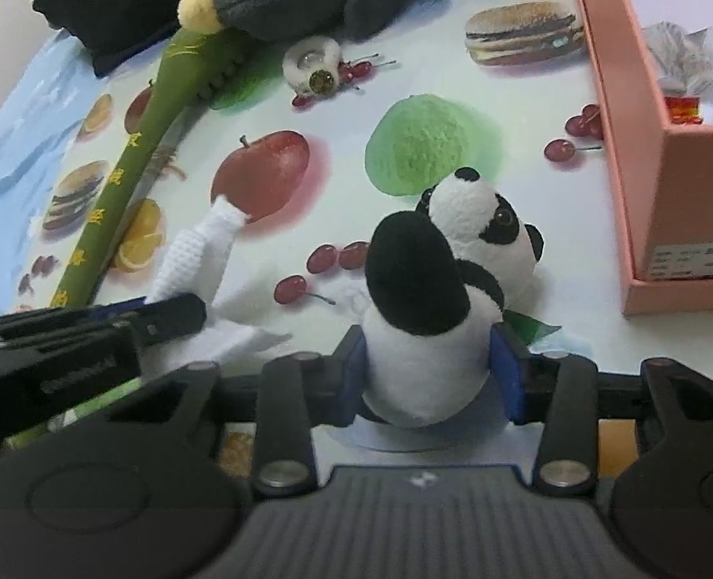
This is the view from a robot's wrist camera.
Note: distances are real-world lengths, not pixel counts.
- What's the straight distance from the spot at pixel (412, 320) over to the spot at pixel (334, 292)? Answer in a sentence.
- A straight line from the spot at pixel (412, 320) to the spot at pixel (334, 292) would be 14.8 cm long.
- Distance between the spot at pixel (705, 78) and the spot at pixel (392, 343) please
Answer in a sentence.
- The straight-line distance between the spot at pixel (705, 78) and the spot at pixel (392, 343) is 25.8 cm.
- distance from camera to the spot at pixel (392, 343)? Answer in a sentence.
- The range from the camera to the spot at pixel (392, 343) is 13.1 cm.
- please estimate depth for the spot at pixel (705, 78)
Answer in a sentence.
- The estimated depth of the spot at pixel (705, 78) from the camera is 21.5 cm.
- Can you tell if the spot at pixel (334, 292) is closer to the camera than the spot at pixel (288, 15)? Reply YES or NO.
- YES.
- Is the spot at pixel (66, 289) at a shallower depth than the spot at pixel (129, 495)? Reply YES or NO.
- NO.
- how far apart the spot at pixel (129, 495) and the spot at pixel (288, 15)
Answer in a sentence.
- In the real scene, the spot at pixel (129, 495) and the spot at pixel (288, 15) are separated by 39.1 cm, point to point.
- Is the spot at pixel (412, 320) more than 30 cm from where the picture was taken? Reply YES or NO.
- NO.
